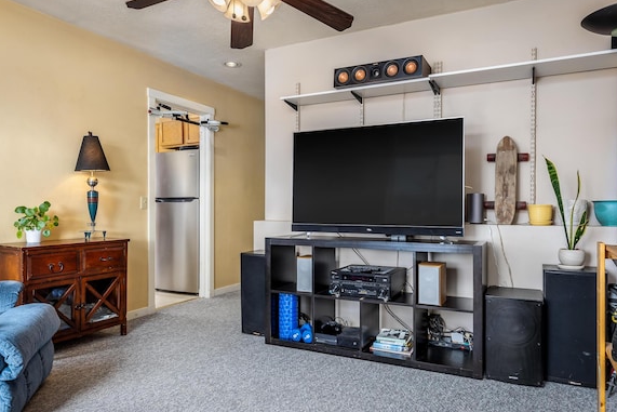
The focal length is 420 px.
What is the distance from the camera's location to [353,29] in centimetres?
354

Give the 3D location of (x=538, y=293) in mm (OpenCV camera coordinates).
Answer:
(1441, 549, 2669)

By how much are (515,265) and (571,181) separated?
26.8 inches

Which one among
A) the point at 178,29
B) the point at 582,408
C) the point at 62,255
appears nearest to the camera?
the point at 582,408

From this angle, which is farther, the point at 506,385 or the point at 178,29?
the point at 178,29

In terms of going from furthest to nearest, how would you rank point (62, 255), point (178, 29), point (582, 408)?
point (178, 29) → point (62, 255) → point (582, 408)

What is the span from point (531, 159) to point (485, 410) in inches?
68.0

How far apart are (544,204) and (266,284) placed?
6.70 feet

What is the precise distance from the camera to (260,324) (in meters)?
3.36

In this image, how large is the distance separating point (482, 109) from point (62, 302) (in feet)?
10.9

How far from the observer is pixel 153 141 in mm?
4185

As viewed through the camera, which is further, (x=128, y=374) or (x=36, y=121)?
(x=36, y=121)

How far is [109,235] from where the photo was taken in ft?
12.3

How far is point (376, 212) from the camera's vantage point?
3.03 m

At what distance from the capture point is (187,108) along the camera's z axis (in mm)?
4607

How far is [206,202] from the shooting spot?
4.91 meters

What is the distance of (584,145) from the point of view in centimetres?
287

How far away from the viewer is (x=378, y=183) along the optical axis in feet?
9.93

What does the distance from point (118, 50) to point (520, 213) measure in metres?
3.63

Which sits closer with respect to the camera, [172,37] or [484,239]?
[484,239]

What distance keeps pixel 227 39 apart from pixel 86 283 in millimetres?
2330

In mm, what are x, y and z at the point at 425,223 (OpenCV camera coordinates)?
(785, 117, 2859)

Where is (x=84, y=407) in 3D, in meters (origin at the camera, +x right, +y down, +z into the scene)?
(-1.14, 1.02, 2.12)
